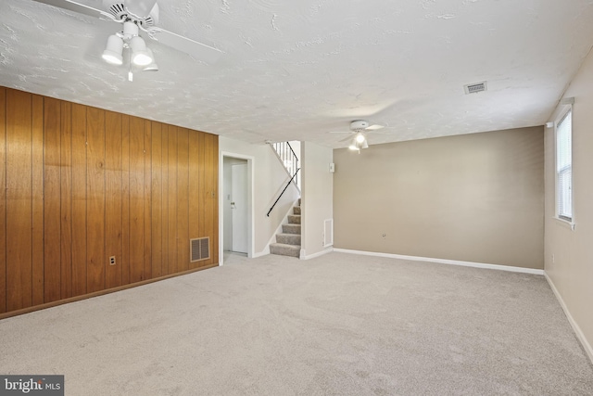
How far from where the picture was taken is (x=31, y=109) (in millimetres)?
3254

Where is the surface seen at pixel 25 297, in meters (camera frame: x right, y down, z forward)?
(-2.96, 1.08, 3.21)

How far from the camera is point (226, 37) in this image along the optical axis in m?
2.09

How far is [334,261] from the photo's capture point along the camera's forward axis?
18.9 ft

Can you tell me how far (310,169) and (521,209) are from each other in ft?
12.3

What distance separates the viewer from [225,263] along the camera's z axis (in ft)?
18.2

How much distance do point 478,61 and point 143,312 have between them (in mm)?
4077

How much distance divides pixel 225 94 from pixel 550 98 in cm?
373

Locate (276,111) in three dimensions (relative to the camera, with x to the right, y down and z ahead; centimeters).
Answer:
(-26, -113, 384)

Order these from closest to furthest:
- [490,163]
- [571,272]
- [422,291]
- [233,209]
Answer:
[571,272], [422,291], [490,163], [233,209]

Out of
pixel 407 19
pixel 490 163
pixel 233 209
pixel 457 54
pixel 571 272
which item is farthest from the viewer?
pixel 233 209

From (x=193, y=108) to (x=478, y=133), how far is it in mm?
4772

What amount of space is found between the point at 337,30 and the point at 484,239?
4795 millimetres

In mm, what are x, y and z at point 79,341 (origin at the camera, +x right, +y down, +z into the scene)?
(-1910, 1262, 2578)

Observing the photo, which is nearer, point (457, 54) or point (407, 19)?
point (407, 19)

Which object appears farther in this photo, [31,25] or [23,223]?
[23,223]

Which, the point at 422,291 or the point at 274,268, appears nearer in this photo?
the point at 422,291

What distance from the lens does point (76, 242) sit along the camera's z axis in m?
3.62

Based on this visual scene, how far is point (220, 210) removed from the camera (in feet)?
17.9

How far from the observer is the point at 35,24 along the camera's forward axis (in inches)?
76.4

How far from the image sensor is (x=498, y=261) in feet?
16.7

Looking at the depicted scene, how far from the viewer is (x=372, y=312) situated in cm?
320

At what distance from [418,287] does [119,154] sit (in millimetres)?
4537
